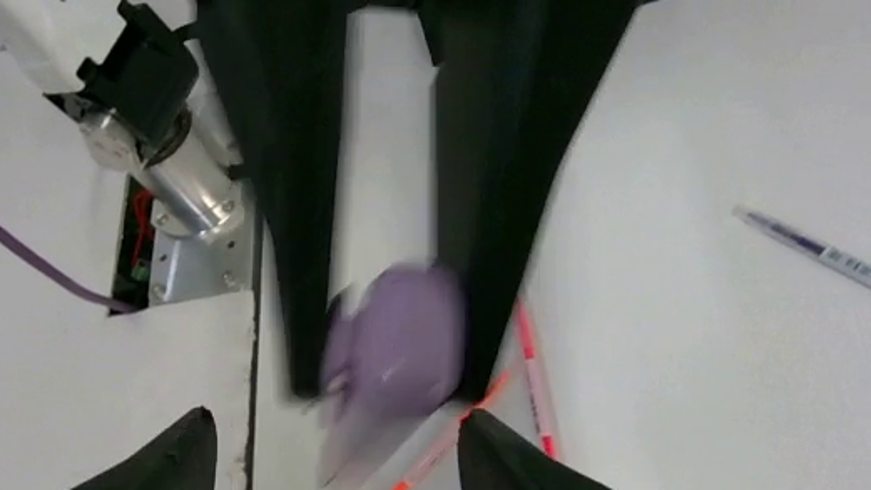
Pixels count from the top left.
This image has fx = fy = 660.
[request] If we only count the gripper's forward direction, how far is the blue pen from the fingertips, in centimetres? Round it. Digits only.
[reply] 19
[request] sideways offset the blue pen vs gripper
[centimetres] Round it. Digits only. Use signs: + is right.
[reply] +28
